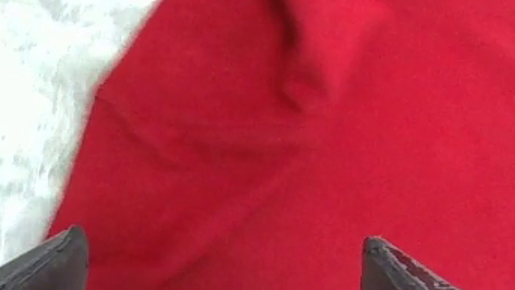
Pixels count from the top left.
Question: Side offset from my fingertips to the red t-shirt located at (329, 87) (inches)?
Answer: About 1.8 inches to the right.

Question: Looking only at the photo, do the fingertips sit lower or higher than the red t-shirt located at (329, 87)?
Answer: In the photo, the fingertips appear lower than the red t-shirt located at (329, 87).

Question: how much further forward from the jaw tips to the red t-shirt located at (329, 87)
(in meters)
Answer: 0.144 meters ahead.

